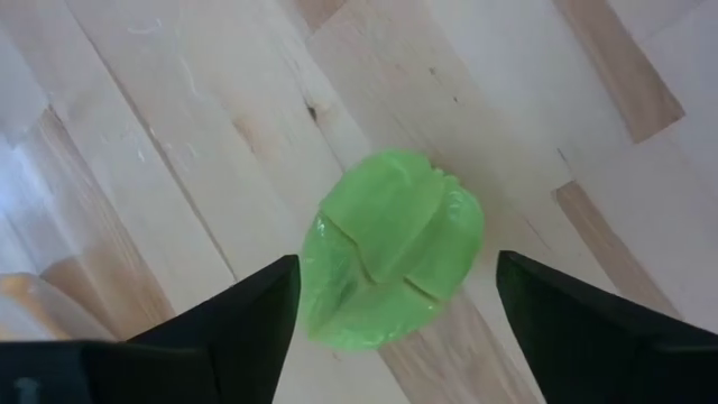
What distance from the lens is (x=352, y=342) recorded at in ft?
0.396

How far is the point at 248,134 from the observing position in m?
0.159

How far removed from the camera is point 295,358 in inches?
6.68

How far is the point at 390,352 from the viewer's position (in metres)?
0.154

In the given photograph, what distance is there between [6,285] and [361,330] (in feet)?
0.591

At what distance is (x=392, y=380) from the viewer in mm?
156

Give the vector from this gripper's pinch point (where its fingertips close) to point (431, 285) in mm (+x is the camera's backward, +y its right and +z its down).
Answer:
(-6, 12, 6)

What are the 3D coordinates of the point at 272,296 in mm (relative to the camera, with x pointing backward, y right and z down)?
(-83, -21, 21)

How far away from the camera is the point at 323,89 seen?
145mm

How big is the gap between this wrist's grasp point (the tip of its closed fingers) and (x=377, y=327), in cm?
2.2

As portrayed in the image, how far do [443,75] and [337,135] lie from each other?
0.046 meters

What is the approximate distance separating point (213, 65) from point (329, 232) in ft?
0.322

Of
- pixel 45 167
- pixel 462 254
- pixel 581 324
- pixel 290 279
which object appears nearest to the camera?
pixel 581 324

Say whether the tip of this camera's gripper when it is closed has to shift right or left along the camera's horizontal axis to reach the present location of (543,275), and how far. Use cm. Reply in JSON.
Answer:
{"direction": "right", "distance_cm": 3.3}

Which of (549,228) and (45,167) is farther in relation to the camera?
(45,167)

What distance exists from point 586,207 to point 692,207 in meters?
0.030

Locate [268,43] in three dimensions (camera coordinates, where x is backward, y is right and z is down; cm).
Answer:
(-15.0, -3.9, -6.7)

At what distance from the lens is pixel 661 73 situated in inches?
4.39

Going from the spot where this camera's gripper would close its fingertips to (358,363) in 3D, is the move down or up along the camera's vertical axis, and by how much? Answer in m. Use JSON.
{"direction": "down", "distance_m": 0.050}

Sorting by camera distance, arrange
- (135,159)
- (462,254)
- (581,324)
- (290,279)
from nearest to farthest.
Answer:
(581,324) → (290,279) → (462,254) → (135,159)

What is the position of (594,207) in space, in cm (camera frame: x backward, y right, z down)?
(-12.3, 7.9, 0.0)

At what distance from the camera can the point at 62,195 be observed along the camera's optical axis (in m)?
0.202

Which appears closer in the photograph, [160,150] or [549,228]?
[549,228]

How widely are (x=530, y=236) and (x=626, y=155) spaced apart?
0.131ft

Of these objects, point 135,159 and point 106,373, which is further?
point 135,159

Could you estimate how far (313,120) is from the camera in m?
0.149

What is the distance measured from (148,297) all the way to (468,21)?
0.657 feet
